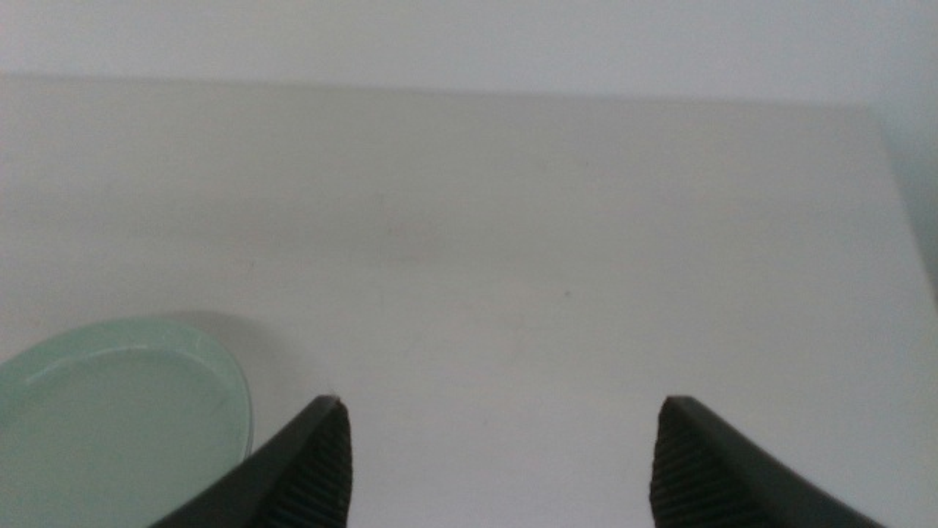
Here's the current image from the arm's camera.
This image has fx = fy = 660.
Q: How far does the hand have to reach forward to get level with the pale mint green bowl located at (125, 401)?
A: approximately 253 mm
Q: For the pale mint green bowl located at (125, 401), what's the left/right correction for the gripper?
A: 219 mm left
